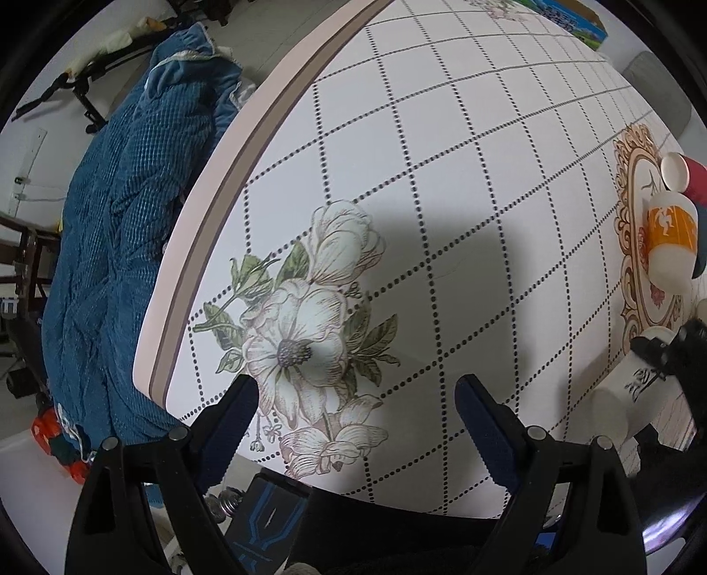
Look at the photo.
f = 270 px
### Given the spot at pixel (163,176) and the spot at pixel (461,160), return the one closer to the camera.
the spot at pixel (461,160)

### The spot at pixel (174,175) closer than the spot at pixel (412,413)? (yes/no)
no

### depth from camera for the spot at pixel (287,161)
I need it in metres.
0.164 m

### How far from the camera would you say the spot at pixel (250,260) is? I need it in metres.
0.165 m

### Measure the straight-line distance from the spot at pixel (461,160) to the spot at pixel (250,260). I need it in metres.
0.158 m

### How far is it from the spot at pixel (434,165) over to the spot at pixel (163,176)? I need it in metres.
0.581 m

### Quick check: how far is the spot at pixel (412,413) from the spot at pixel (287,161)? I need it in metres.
0.187 m

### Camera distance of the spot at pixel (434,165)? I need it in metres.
0.161 m

